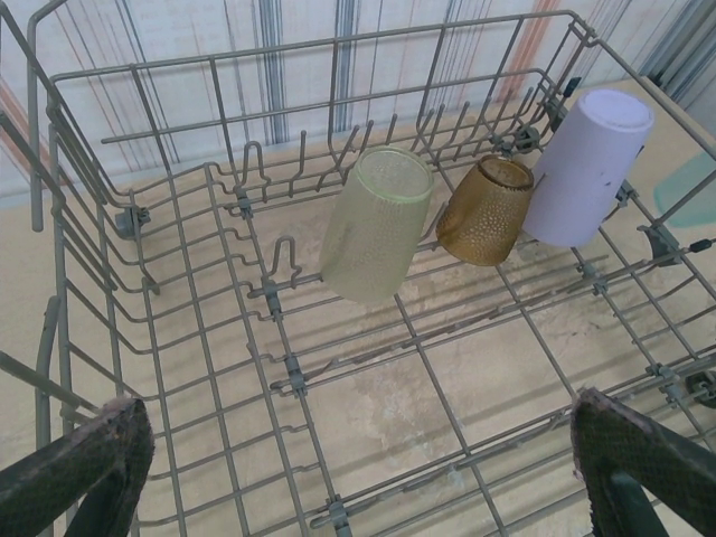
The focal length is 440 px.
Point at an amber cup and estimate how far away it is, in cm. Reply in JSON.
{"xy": [483, 214], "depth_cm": 36.5}
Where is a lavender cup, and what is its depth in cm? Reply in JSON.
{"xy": [582, 168], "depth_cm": 36.6}
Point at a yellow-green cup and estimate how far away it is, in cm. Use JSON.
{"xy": [375, 235], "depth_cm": 31.8}
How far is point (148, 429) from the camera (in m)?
0.093
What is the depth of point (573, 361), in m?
0.419
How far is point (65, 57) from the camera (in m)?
0.396
